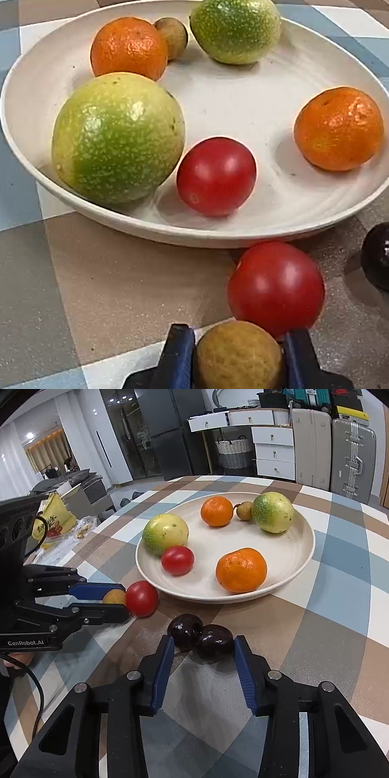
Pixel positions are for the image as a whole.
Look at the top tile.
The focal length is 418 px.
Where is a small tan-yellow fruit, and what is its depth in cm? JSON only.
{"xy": [240, 366], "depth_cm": 10.8}
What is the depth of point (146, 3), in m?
0.284
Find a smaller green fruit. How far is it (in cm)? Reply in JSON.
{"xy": [235, 24], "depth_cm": 25.6}
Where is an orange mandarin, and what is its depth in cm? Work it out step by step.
Location: (338, 130)
Opposite edges: (314, 96), (365, 163)
Size in the image = sqrt((365 - 314)^2 + (163 - 96)^2) = 84 px
Actual size: about 4.6 cm
Distance from the camera = focal length * actual size / size in the image = 418 * 4.6 / 84 = 22.9 cm
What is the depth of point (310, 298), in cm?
14.9
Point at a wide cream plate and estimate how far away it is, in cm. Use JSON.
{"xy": [318, 222], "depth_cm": 17.2}
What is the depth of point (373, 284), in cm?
19.1
